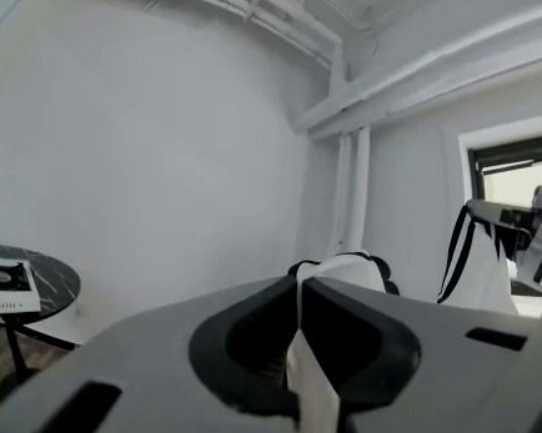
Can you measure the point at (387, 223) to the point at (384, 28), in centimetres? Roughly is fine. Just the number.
183

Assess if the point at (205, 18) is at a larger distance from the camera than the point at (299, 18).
yes

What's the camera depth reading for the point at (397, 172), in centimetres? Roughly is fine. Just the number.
115

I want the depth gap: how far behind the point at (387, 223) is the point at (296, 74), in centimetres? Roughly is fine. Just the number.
39

